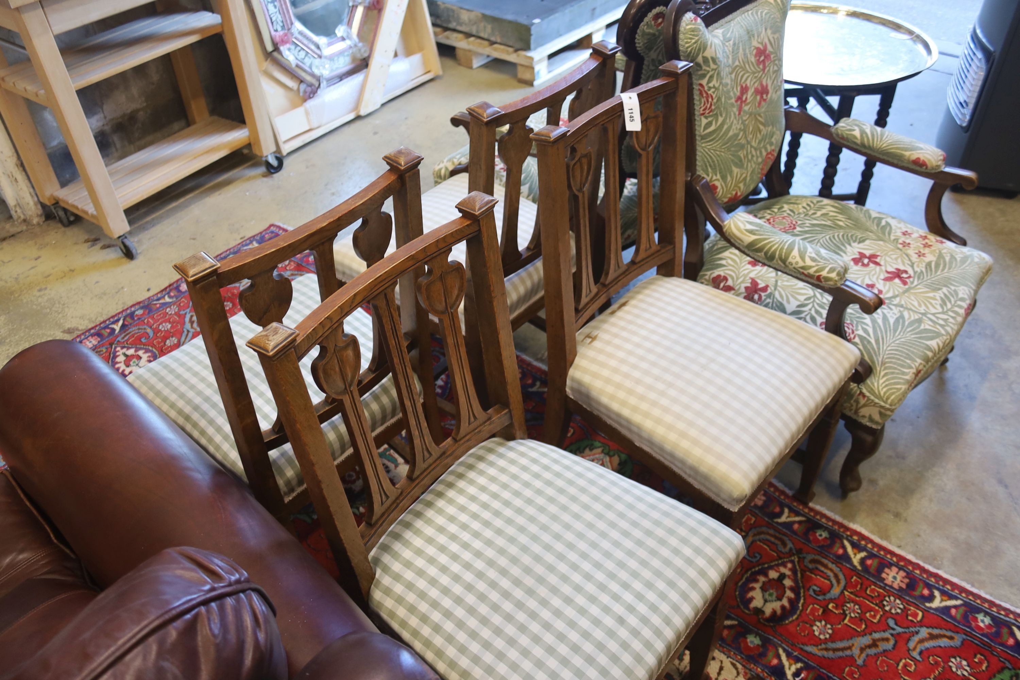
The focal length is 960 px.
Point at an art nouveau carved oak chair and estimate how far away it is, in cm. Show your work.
Position in the image: (672, 326)
Edge pixels: (566, 126), (758, 489)
Size in the image = sqrt((758 - 566)^2 + (489 - 126)^2) = 411 px
Actual size ≈ 70.1 cm
Distance from the camera = focal length * actual size / size in the image = 960 * 70.1 / 411 = 163.7 cm
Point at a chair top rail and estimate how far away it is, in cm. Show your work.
Position in the image: (314, 224)
Edge pixels: (186, 277), (422, 159)
Size in the image = sqrt((422 - 186)^2 + (277 - 159)^2) = 264 px
Actual size ≈ 37.1 cm
Distance from the camera = focal length * actual size / size in the image = 960 * 37.1 / 264 = 134.9 cm
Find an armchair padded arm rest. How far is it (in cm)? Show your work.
Position in the image: (784, 251)
Edge pixels: (723, 223), (846, 279)
Size in the image = sqrt((846 - 723)^2 + (279 - 223)^2) = 135 px
Actual size ≈ 24.5 cm
Distance from the camera = focal length * actual size / size in the image = 960 * 24.5 / 135 = 174.2 cm
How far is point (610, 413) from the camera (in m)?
1.629
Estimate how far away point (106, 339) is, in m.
2.379
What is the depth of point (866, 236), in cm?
198.8
